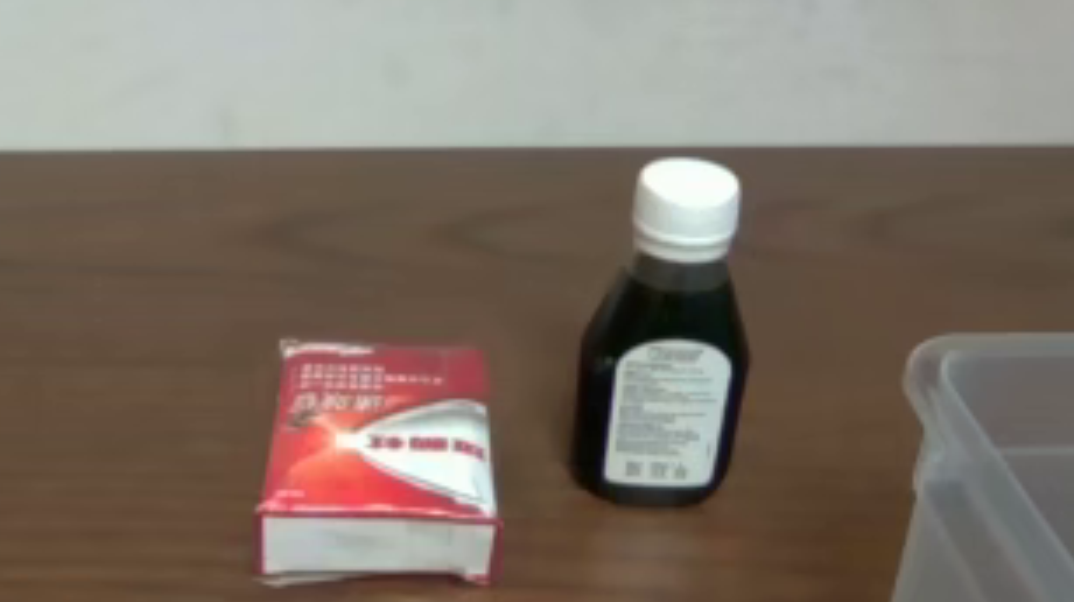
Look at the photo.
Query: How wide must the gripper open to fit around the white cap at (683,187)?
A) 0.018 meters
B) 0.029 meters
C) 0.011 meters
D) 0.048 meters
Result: B)
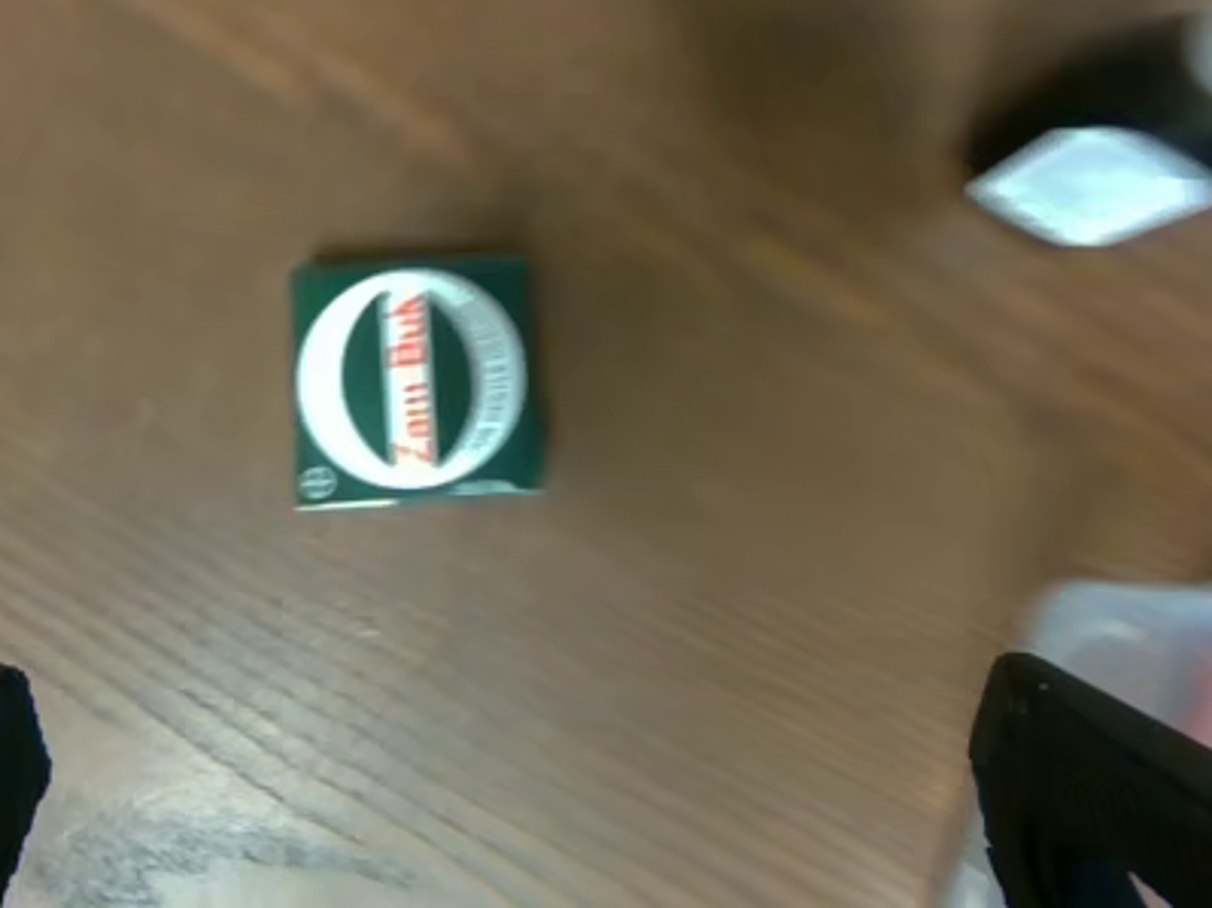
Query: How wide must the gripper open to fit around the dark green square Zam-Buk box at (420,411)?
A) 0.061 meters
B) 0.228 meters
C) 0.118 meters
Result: A)
